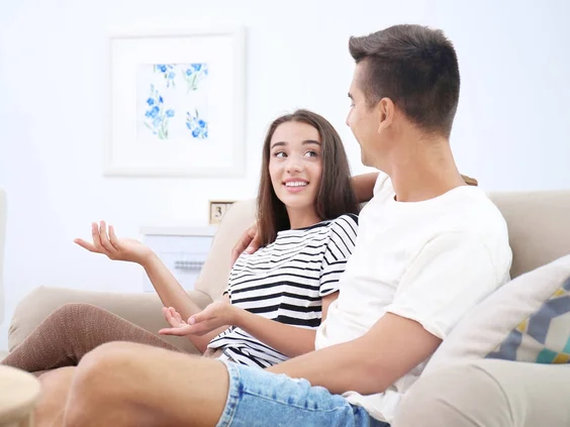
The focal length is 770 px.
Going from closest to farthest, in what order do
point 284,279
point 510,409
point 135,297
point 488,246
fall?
point 510,409, point 488,246, point 284,279, point 135,297

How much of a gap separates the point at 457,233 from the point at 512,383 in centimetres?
35

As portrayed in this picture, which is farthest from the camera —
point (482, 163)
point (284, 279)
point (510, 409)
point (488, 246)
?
point (482, 163)

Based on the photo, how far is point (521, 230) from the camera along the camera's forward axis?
1.66 meters

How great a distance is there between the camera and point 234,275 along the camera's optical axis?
6.60 feet

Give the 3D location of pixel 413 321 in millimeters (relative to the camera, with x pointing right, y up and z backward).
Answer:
(213, -178, -1280)

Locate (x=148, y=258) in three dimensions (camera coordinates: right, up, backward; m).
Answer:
(-0.36, -0.12, -2.03)

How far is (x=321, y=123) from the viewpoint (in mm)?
2071

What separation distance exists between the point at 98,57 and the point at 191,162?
28.8 inches

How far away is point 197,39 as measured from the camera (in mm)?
3805

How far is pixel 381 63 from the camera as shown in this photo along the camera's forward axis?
1.54 m

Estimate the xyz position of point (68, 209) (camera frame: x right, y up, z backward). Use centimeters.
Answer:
(-111, 2, -396)

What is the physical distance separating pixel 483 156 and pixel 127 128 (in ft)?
5.72

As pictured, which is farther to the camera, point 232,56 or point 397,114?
point 232,56

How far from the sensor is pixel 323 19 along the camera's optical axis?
3.71 meters

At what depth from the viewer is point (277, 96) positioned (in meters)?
3.77

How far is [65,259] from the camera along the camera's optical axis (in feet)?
13.1

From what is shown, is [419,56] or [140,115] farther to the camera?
[140,115]

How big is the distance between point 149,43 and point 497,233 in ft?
9.39

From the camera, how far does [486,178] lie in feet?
11.7

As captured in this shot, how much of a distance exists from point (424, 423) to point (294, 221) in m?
1.08

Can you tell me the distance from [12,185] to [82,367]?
10.2 ft

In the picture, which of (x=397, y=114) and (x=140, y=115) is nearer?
(x=397, y=114)
